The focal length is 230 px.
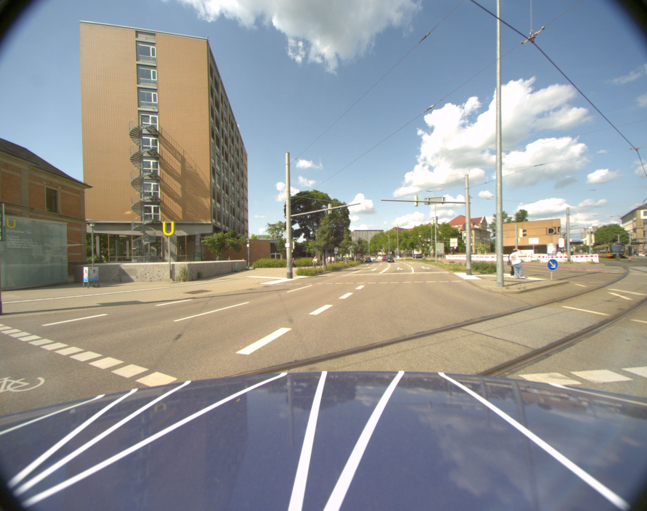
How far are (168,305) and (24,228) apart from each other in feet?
39.7

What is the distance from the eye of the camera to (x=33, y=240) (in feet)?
45.1

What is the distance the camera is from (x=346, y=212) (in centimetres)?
5799

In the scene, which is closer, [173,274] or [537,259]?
[173,274]

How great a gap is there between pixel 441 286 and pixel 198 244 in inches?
1621

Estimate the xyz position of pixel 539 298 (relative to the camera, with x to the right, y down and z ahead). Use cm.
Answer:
(786, 146, 832)

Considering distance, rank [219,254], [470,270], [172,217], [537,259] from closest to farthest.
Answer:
1. [470,270]
2. [537,259]
3. [172,217]
4. [219,254]

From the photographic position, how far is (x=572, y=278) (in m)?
14.6

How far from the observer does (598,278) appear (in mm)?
14222

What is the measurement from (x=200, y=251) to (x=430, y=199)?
116 feet

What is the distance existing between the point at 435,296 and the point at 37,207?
35917 mm

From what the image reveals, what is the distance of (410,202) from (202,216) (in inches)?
1323

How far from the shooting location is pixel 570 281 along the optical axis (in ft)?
43.5

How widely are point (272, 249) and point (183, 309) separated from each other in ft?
140

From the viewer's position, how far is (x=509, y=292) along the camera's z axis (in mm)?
9039

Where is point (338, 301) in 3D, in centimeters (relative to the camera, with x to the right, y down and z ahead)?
(55, 175, 910)

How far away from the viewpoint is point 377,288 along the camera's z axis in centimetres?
1270

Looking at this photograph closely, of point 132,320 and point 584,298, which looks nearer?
point 132,320

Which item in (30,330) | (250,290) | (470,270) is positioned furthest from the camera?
(470,270)

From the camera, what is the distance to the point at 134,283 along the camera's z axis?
16.5m

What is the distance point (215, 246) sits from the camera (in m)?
35.7

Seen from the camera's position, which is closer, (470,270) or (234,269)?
(470,270)

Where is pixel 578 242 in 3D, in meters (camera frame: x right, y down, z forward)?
(47.22, -2.89, 42.29)
